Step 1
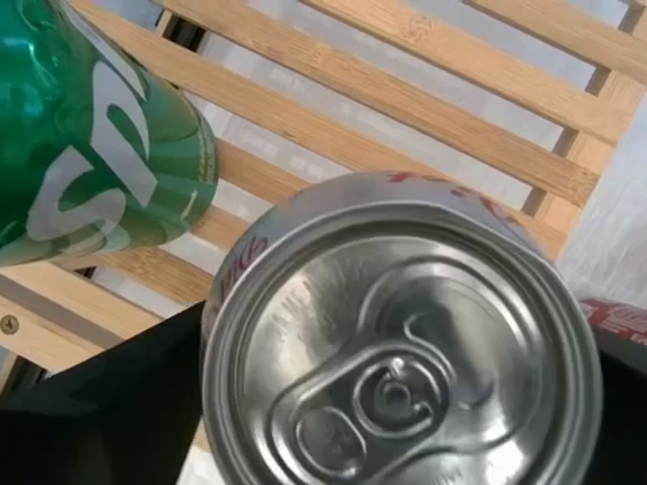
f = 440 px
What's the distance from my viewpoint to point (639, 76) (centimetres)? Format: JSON {"answer_cm": 17.9}
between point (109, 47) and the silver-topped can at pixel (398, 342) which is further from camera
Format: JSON {"answer": "point (109, 47)"}
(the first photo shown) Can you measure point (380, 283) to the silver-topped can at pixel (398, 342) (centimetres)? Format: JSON {"answer_cm": 1.0}
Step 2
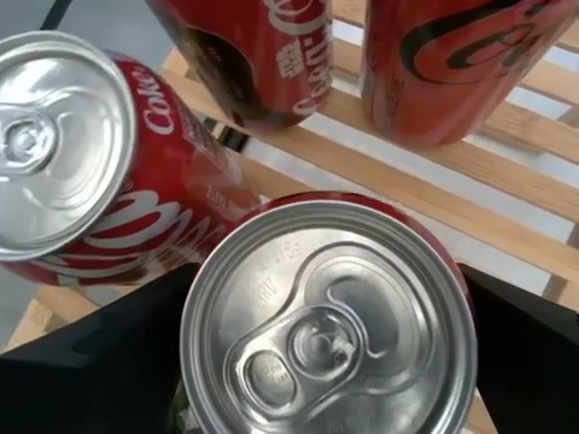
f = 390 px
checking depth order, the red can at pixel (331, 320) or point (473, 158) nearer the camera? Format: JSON {"answer": "red can at pixel (331, 320)"}
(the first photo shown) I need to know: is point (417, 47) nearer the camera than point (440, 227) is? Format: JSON {"answer": false}
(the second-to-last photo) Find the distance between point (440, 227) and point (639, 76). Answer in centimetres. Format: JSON {"answer_cm": 16.6}
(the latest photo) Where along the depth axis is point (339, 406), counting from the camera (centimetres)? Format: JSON {"answer_cm": 6.8}
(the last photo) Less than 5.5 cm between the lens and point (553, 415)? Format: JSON {"answer": false}
